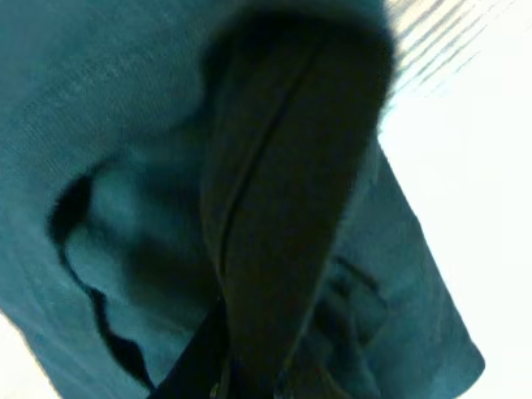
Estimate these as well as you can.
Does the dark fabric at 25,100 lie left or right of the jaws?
left
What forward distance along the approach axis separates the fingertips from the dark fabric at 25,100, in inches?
3.0 in
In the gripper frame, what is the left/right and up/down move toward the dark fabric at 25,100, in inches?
left: 3.2 in; up: 1.1 in
